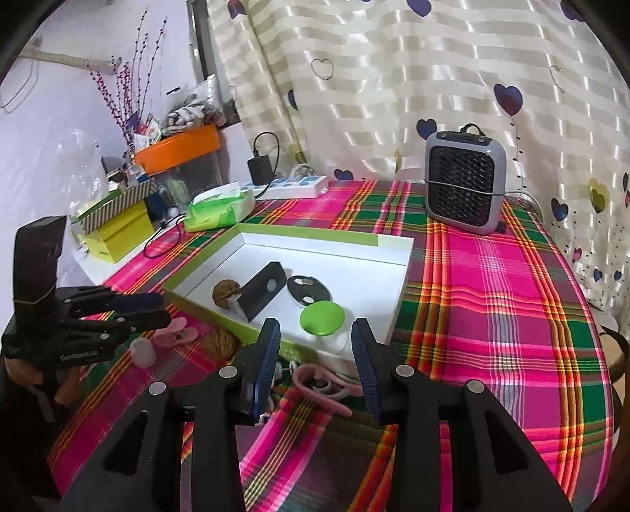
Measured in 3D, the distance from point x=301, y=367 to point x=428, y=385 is 10.6 cm.
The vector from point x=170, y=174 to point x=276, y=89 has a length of 35.1 cm.
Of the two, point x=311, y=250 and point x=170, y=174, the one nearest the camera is point x=311, y=250.
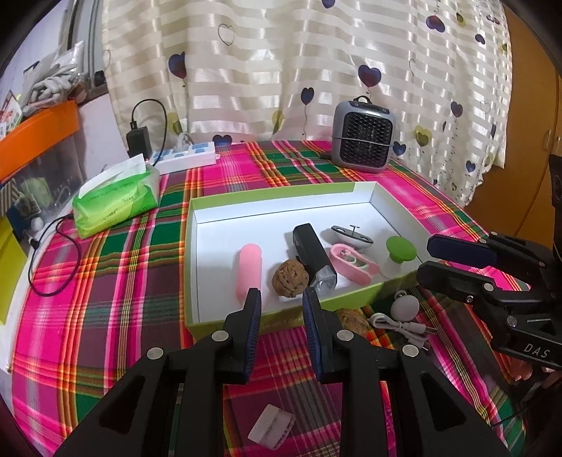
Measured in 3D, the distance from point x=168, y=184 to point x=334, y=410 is 37.2 cm.
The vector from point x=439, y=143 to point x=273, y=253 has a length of 75.6 cm.
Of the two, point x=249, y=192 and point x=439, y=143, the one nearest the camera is point x=249, y=192.
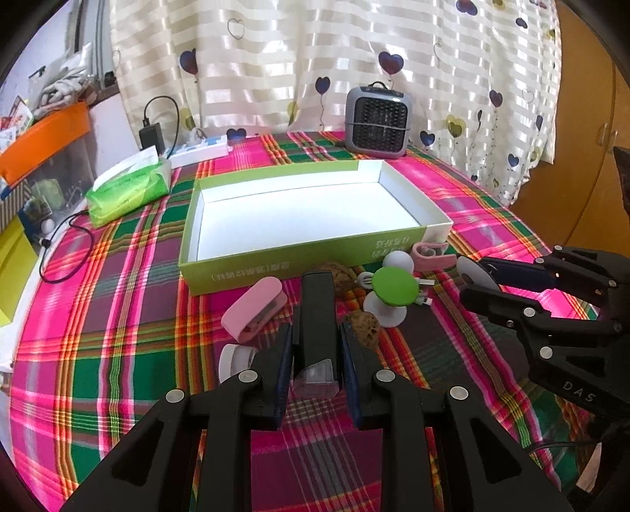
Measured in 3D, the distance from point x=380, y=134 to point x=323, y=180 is 17.9 cm.
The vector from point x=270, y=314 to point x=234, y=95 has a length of 47.8 cm.
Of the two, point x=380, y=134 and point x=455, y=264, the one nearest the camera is point x=455, y=264.
